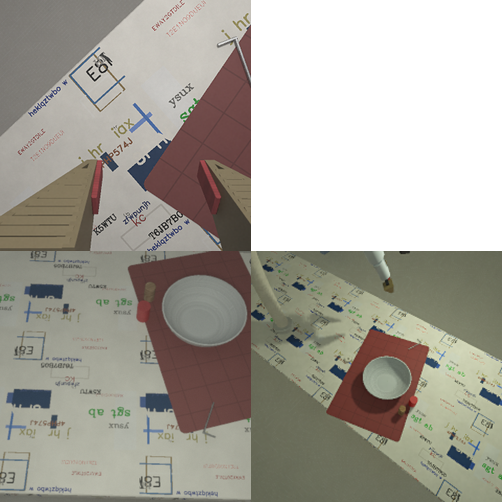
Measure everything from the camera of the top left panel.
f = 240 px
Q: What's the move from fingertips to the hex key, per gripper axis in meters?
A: right 0.138 meters; up 0.003 meters; forward 0.222 meters
